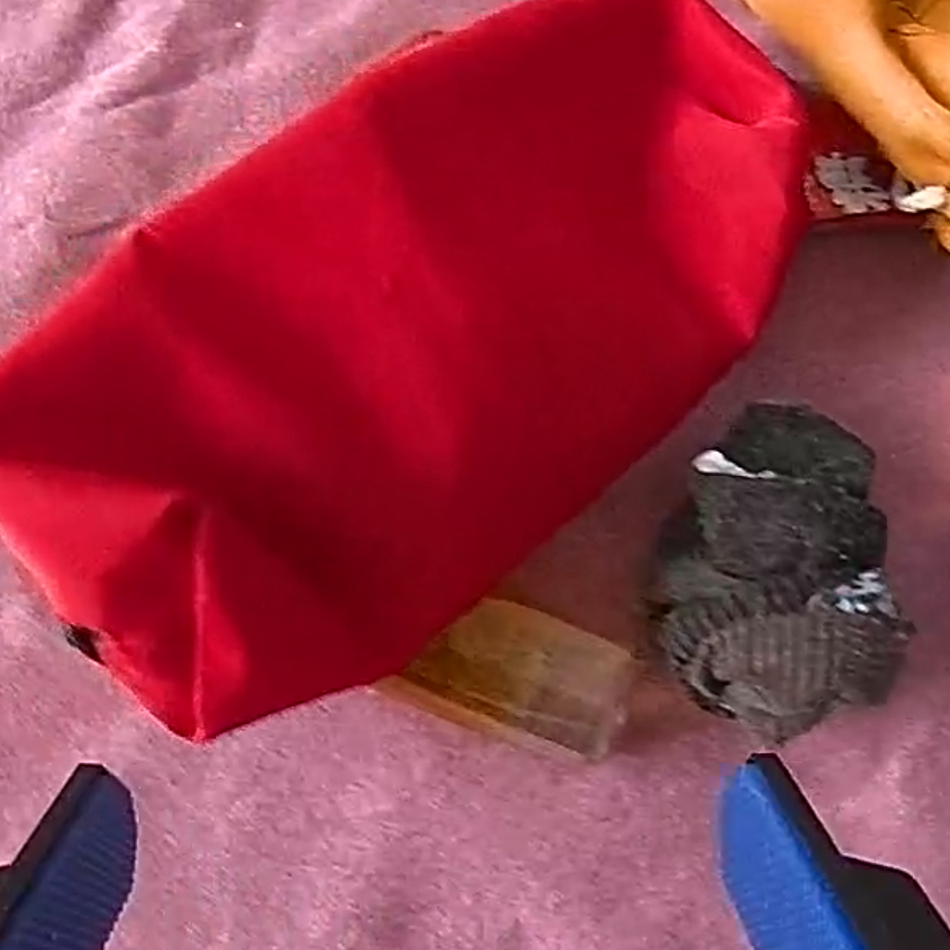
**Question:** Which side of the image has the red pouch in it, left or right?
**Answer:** left

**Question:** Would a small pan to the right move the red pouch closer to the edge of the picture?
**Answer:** yes

